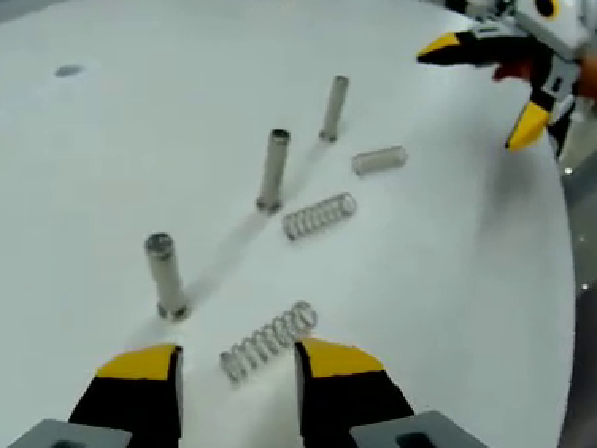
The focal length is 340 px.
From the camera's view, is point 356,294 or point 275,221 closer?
point 356,294

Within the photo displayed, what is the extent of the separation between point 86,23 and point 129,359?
0.666 meters

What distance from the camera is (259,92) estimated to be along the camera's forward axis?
33.1cm

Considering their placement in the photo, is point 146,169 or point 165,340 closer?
point 165,340

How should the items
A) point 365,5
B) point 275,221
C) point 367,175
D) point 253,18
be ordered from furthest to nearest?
point 365,5, point 253,18, point 367,175, point 275,221

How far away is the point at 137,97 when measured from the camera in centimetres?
29.3

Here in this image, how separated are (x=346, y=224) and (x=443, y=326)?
94 mm

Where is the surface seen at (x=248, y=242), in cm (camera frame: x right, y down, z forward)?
(-3.0, 1.1, 20.3)

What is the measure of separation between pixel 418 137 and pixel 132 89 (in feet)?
0.999

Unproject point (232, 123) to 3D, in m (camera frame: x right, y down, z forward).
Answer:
(-0.057, -0.090, 0.286)

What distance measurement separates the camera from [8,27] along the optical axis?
46.3cm

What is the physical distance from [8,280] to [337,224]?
0.215 meters

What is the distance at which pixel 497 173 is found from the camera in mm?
312

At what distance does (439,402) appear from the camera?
0.154 meters

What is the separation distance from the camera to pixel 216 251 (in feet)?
0.637

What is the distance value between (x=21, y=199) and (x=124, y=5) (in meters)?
0.633

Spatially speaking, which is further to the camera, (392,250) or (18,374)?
(392,250)

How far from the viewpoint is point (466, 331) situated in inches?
7.34

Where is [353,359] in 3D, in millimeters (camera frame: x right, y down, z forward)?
(18, 41, 96)

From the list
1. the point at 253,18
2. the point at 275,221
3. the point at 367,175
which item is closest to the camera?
the point at 275,221

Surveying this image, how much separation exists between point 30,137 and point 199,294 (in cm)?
22.7

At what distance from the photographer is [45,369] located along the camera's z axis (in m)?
0.122

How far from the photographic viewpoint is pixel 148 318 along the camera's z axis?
0.158 m
